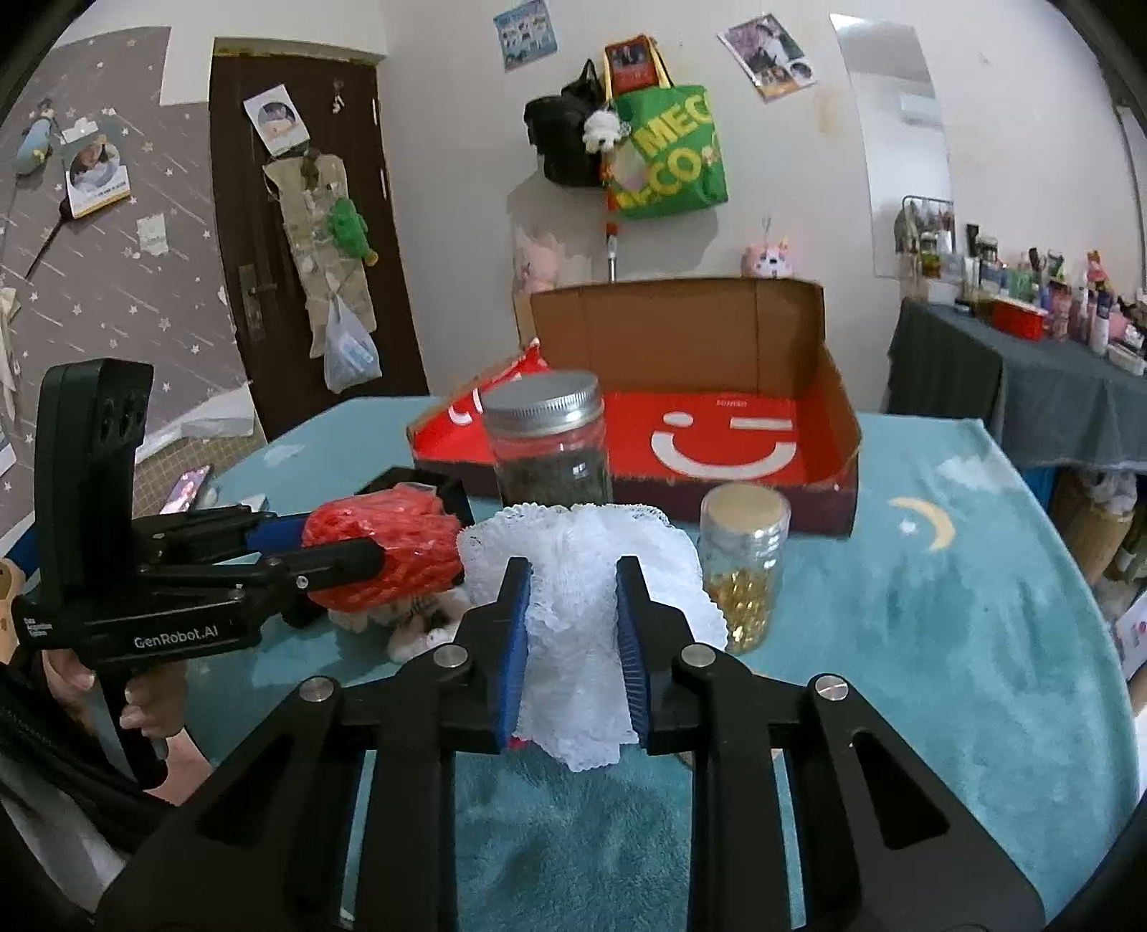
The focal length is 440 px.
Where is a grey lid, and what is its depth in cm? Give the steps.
Position in the image: (543, 404)
Opposite edges: (483, 414), (601, 395)
Apparent span = sqrt((601 - 483)**2 + (414 - 395)**2) = 120 px
True span ~ 5.3 cm
Depth = focal length * true span / apparent span = 440 * 5.3 / 120 = 19.4 cm
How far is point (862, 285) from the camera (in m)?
1.02
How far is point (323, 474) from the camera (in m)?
0.47
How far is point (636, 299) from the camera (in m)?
0.49
